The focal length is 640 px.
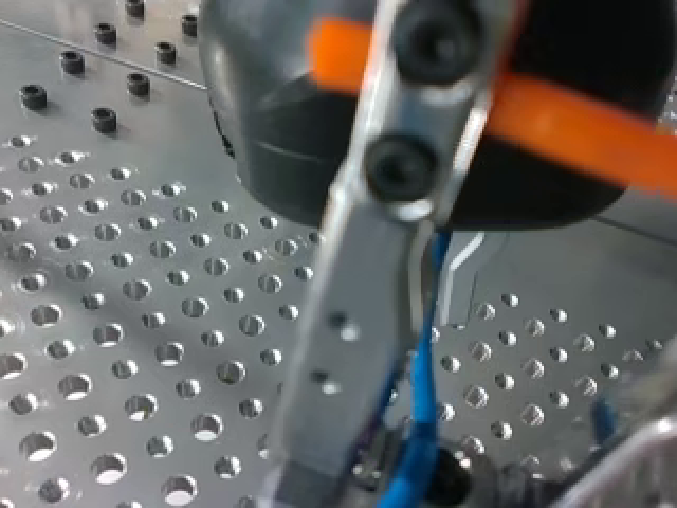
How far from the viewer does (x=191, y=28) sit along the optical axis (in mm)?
335

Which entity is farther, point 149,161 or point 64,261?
point 149,161

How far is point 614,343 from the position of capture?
0.813 ft

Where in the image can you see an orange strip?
(591, 128)

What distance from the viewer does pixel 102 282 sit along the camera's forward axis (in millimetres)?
219

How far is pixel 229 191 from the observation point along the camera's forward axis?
262mm

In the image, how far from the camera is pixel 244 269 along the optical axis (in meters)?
0.235

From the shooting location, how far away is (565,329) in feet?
0.814

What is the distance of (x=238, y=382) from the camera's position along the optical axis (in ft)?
0.667

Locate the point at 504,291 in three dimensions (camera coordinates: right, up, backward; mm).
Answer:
(67, -15, -256)

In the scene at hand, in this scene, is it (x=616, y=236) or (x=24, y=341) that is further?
(x=616, y=236)

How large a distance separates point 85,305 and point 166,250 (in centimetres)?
3.5

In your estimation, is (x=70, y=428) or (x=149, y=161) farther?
(x=149, y=161)

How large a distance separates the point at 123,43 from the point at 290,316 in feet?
0.568

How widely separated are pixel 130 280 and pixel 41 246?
0.107ft

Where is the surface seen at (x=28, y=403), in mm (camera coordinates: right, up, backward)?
(-88, -43, -187)

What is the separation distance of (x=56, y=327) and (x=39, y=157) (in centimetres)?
8.2

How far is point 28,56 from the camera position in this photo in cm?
29.5

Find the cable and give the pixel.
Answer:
(419, 371)
